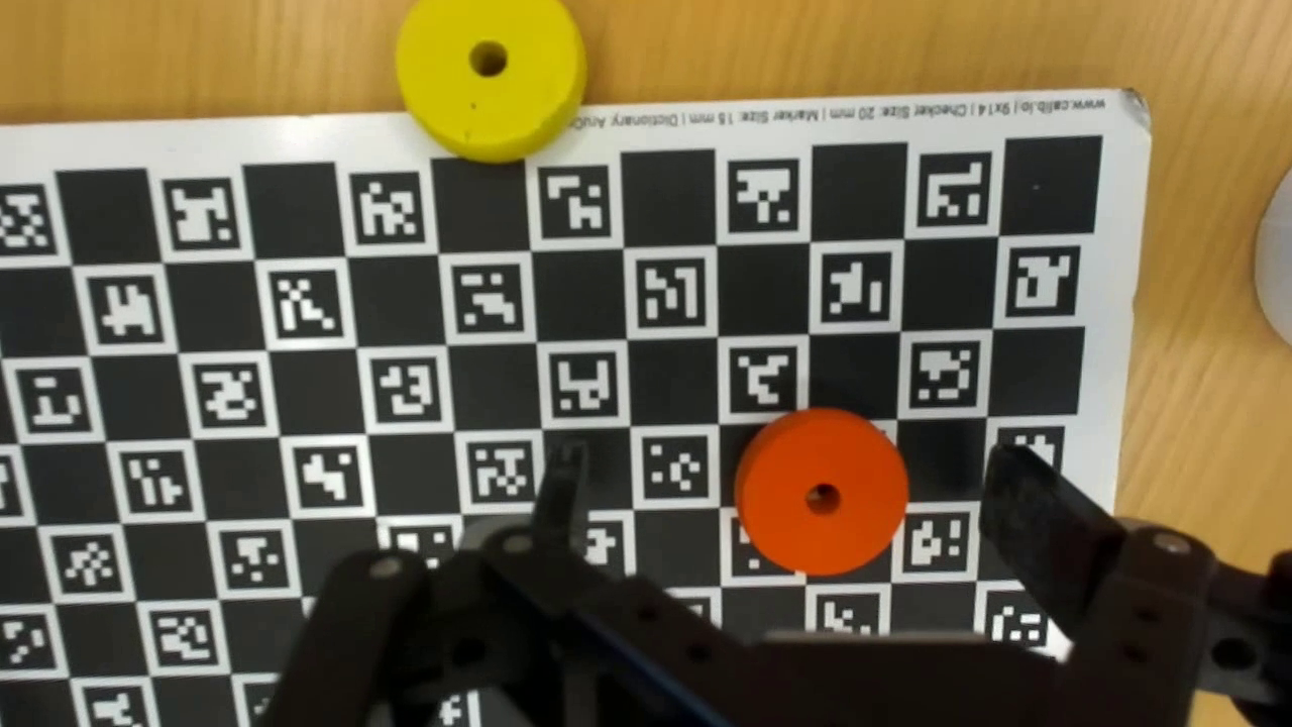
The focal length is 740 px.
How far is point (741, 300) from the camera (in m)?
0.161
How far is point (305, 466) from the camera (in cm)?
17.0
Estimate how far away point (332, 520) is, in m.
0.172
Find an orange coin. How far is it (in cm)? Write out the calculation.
Position in the image: (796, 488)
Endpoints: (735, 492), (908, 492)
Apparent size = 908 - 735 = 173 px
Actual size ≈ 3.7 cm
Distance = focal length * actual size / apparent size = 740 * 3.7 / 173 = 15.8 cm
